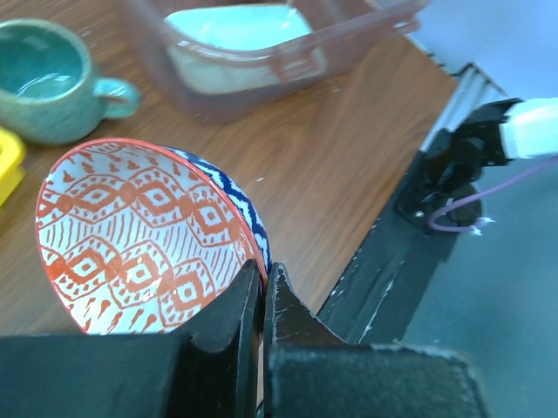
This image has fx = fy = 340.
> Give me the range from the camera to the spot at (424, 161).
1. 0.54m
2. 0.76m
1. 0.54m
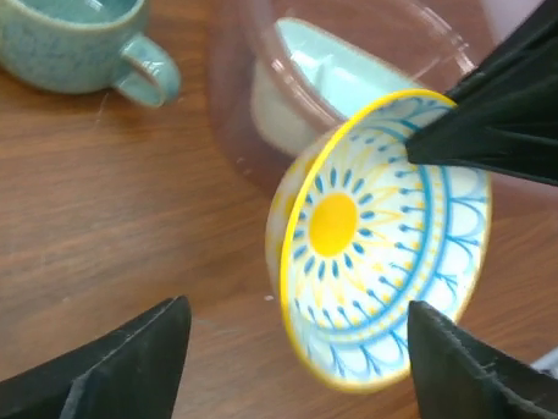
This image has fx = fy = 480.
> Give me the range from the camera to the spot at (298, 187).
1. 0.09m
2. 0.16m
2. 0.16m
